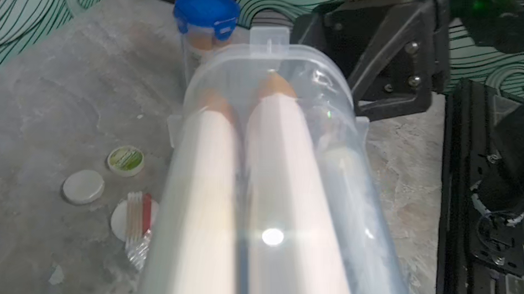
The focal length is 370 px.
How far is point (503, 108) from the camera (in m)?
0.699
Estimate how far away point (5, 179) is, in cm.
46.6
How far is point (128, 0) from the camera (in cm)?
77.5
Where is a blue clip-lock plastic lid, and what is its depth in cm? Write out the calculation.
Position in the image: (203, 8)
Endpoints: (173, 7), (237, 19)
Span in pixels = √((237 - 173)² + (19 - 7)²) = 65 px
True span ≈ 8.6 cm
Depth = focal length × true span / span in pixels = 370 × 8.6 / 65 = 49.0 cm
